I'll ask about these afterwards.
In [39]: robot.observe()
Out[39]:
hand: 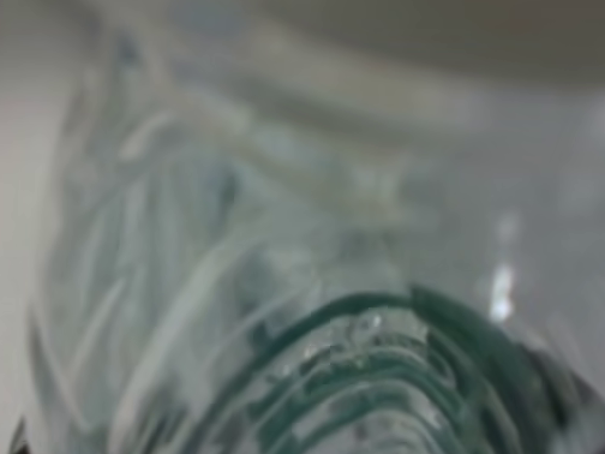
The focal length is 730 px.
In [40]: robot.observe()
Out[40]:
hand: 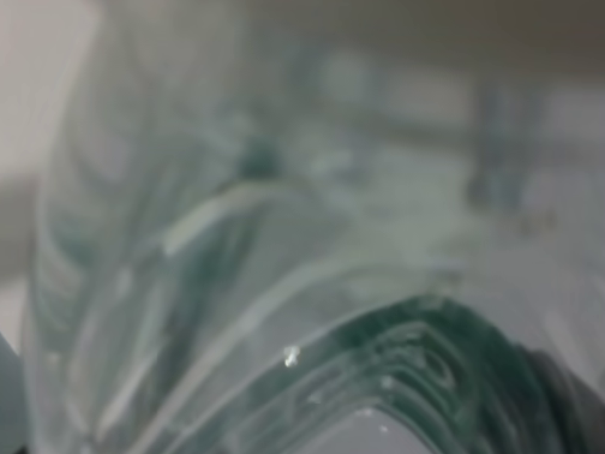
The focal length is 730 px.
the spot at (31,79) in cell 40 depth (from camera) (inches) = 9.5
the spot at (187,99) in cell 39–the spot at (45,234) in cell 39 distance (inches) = 2.7
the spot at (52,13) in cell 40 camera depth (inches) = 9.1
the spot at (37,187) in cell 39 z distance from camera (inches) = 9.1
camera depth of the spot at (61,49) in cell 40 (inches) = 9.5
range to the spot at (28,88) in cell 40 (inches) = 9.5
